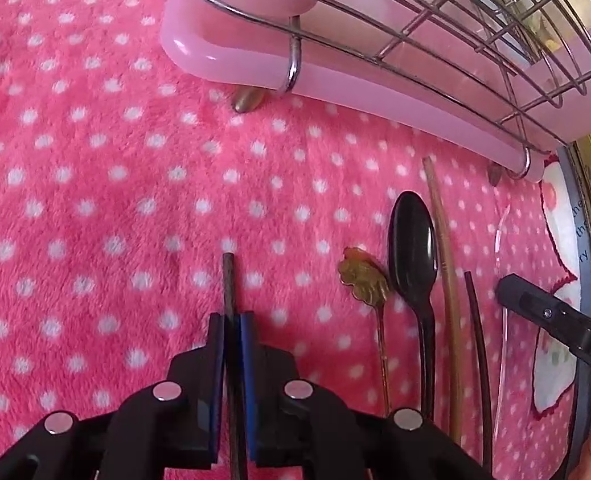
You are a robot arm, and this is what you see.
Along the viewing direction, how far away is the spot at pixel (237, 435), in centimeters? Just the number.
10.6
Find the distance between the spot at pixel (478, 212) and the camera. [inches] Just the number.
8.1
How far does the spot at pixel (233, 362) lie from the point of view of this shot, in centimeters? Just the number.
11.0
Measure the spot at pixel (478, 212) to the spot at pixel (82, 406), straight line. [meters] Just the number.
0.234
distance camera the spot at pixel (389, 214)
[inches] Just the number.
6.6
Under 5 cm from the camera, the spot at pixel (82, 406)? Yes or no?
No.
